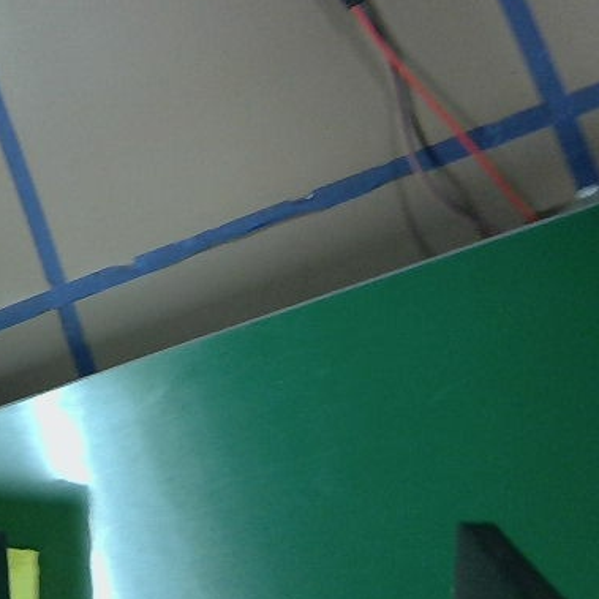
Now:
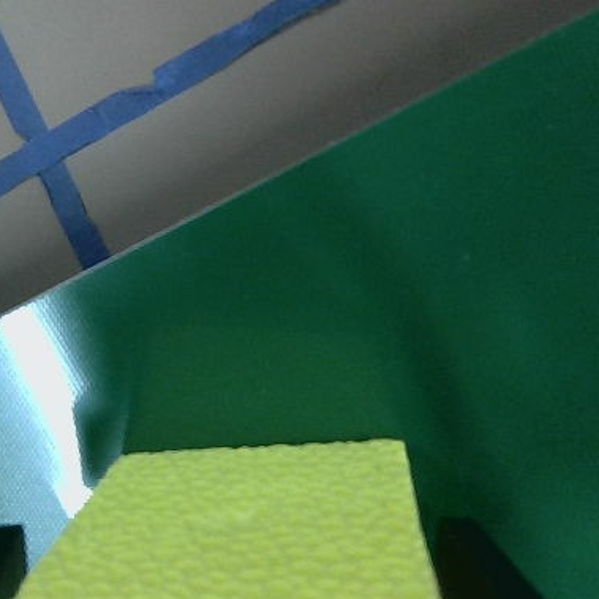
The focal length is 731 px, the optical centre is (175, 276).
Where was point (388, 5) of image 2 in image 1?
[275, 242]
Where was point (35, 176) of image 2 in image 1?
[55, 309]
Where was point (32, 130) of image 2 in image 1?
[57, 280]
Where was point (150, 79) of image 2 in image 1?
[132, 262]
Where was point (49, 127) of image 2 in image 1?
[68, 280]
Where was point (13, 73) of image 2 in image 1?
[50, 245]
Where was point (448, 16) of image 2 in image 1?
[308, 254]
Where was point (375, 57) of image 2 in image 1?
[265, 271]
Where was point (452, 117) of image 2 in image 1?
[261, 336]
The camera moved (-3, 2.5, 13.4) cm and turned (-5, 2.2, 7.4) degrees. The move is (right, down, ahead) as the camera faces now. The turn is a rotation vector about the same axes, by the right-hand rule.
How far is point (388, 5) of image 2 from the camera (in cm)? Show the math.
Same point in image 1: (275, 242)
Lens distortion: small
Without the rotation = (275, 242) rotated by (5, -2.2, -7.4) degrees = (238, 167)
Disparity in y = 167 - 5 = 162 px
Pixels from centre = 167 - 276 = -109 px
Depth = (focal length · move down - pixels from centre · move ahead) / disparity = (731 · 2.5 - (-109) · 13.4) / 162 = (1827.5 - (-1460.6)) / 162 = 3288.1 / 162 = 20.3 cm
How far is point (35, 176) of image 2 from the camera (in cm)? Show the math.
Same point in image 1: (55, 309)
Lens distortion: small
Without the rotation = (55, 309) rotated by (5, -2.2, -7.4) degrees = (27, 262)
Disparity in y = 262 - 176 = 86 px
Pixels from centre = 262 - 276 = -14 px
Depth = (focal length · move down - pixels from centre · move ahead) / disparity = (731 · 2.5 - (-14) · 13.4) / 86 = (1827.5 - (-187.6)) / 86 = 2015.1 / 86 = 23.4 cm
